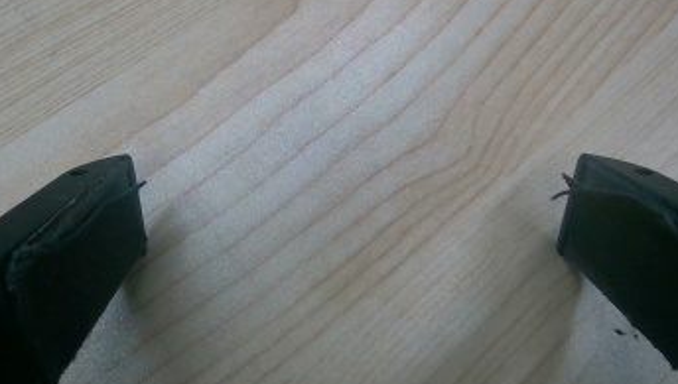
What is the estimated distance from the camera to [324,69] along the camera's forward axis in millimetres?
113

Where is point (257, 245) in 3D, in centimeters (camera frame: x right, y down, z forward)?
(-1.9, 1.2, 9.7)

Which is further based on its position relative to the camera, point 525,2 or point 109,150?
point 525,2

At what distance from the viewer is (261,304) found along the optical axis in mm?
94

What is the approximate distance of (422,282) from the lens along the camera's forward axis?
3.82 inches

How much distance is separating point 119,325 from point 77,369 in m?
0.011

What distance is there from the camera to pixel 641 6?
4.93 inches

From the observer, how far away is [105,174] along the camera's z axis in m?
0.074

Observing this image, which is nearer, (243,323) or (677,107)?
(243,323)

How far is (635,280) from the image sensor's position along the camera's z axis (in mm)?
67

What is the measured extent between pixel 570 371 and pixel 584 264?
0.087ft

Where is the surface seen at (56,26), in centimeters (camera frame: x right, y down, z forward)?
(-7.9, -4.6, 11.4)

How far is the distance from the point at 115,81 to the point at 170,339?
6.8 cm

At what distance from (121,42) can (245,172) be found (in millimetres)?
53

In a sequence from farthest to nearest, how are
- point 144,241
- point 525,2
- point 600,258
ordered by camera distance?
point 525,2 > point 144,241 > point 600,258

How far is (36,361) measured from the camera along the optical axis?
56 millimetres

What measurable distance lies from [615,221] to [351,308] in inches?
2.06

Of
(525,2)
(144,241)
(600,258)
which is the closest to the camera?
(600,258)

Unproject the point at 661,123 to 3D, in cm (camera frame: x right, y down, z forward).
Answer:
(8.3, -1.8, 11.3)

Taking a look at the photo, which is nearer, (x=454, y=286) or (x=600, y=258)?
(x=600, y=258)

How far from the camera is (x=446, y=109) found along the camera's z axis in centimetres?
11.1

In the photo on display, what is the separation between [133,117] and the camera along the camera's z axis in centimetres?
10.6

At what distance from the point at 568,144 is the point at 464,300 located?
0.049 metres
